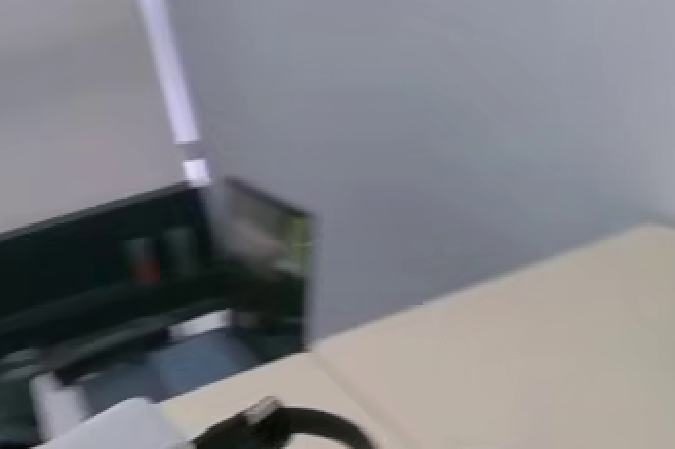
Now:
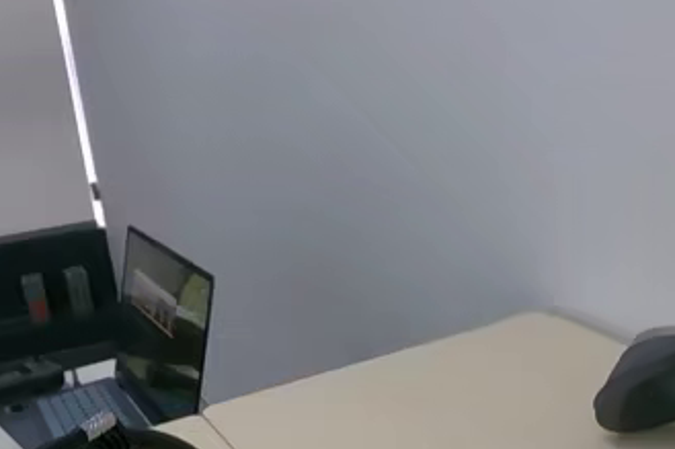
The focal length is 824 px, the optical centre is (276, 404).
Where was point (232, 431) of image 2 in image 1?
[339, 367]
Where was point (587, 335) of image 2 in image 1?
out of view
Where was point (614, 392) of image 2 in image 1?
out of view
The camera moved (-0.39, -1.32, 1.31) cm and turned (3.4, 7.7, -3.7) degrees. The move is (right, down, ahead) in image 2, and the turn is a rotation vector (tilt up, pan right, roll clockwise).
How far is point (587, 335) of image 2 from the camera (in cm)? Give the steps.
Same point in image 1: out of view, so can't triangulate
Depth: about 78.4 cm
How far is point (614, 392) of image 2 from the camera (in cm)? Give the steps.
Same point in image 1: out of view, so can't triangulate
Depth: about 59.6 cm
